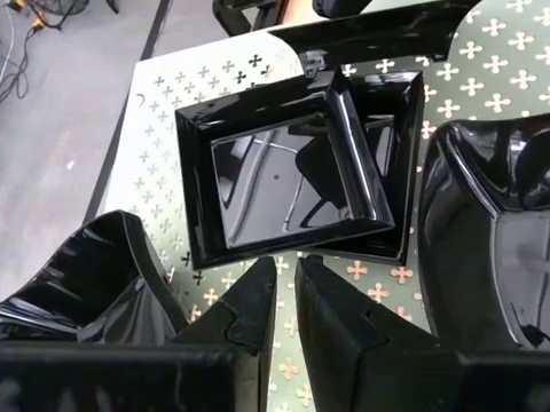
1. Tell me how far into the scene pixel (452, 238) sits, measured from the camera. I need it in mm. Tell me briefly.
Looks like 118mm.
2. In three-dimensional space, how far apart are pixel (2, 52) and pixel (469, 272) in mm? Tell me briefly.
3262mm or so.
3. I need the actual distance from pixel (272, 34) to pixel (389, 295), not the on-screen one. I need it in mm. Tell me briefly.
Around 148mm.
4. Check whether the distance from the camera to pixel (389, 295) is below 300mm.
Yes.
